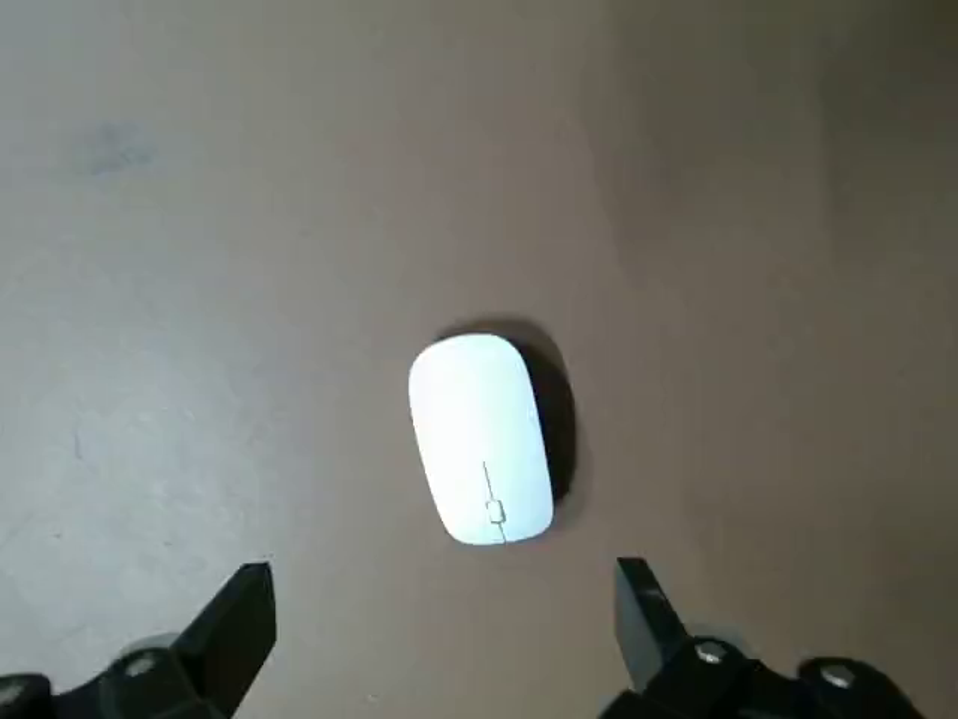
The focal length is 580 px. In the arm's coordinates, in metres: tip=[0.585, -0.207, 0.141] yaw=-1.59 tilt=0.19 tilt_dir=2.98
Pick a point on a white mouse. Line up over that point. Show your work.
White mouse: at (470, 385)
Going straight down, the gripper lands at: (469, 407)
Error right in the picture ~ 0.001 m
Error up in the picture ~ 0.010 m
Picture right, in the arm's axes = (cos(yaw), sin(yaw)) = (cos(-1.59), sin(-1.59)) = (-0.019, -1.000)
Picture up, in the arm's axes = (-sin(yaw), cos(yaw)) = (1.000, -0.019)
Move = error right * picture right + error up * picture up = 0.001 * (-0.019, -1.000) + 0.010 * (1.000, -0.019) = (0.010, -0.001) m
New position = tip + move = (0.585, -0.207) + (0.010, -0.001) = (0.595, -0.208) m
Distance to move = sqrt(0.010**2 + (-0.001)**2) = 0.010 m
Lined up already (within 0.02 m)? 0.010 < 0.02, so yes
